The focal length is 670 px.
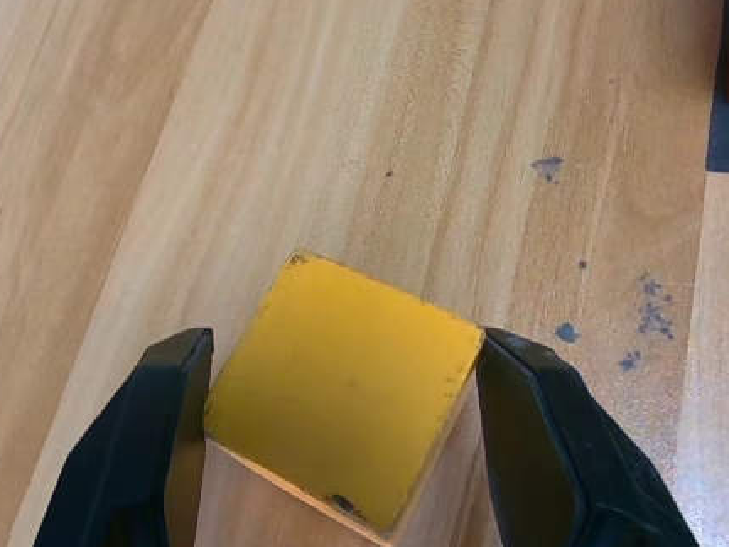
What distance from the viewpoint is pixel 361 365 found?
0.386 ft

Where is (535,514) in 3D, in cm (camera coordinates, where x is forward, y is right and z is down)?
(9.5, 2.4, 3.4)

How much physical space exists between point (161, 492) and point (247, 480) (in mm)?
78

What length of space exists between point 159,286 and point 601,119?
0.123 metres

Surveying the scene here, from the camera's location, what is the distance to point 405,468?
0.108 m

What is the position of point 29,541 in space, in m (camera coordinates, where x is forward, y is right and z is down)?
(0.150, -0.081, 0.065)

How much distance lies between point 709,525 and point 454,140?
10.8 cm

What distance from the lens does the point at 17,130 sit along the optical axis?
0.653 ft

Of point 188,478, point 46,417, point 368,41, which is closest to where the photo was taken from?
point 188,478

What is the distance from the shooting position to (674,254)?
16.4 cm

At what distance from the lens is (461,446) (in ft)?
0.493

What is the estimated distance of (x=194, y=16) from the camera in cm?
20.9

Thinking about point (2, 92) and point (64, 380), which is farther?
point (2, 92)

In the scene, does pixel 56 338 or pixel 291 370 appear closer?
pixel 291 370

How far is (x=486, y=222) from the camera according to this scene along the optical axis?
6.79 inches

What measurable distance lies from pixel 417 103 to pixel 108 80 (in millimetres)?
95

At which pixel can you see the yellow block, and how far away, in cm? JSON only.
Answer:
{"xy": [340, 406], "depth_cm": 11.4}

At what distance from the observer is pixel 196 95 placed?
0.197 meters
